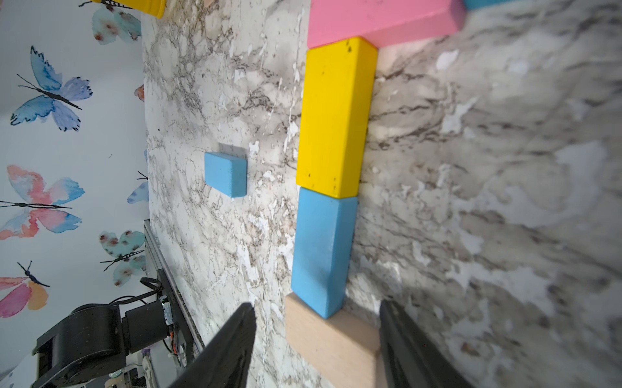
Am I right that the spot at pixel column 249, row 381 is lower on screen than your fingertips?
yes
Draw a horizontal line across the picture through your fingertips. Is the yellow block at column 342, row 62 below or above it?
above
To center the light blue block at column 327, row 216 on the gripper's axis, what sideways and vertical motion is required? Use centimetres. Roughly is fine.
right: 1 cm, up: 3 cm
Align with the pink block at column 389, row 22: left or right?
right
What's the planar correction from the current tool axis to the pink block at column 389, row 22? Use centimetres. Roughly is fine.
right: 3 cm, up: 10 cm
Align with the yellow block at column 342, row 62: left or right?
right
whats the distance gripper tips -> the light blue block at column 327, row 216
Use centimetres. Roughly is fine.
4 cm
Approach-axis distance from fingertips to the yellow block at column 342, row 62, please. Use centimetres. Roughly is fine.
4 cm
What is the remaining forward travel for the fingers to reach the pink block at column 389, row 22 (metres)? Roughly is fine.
0.03 m
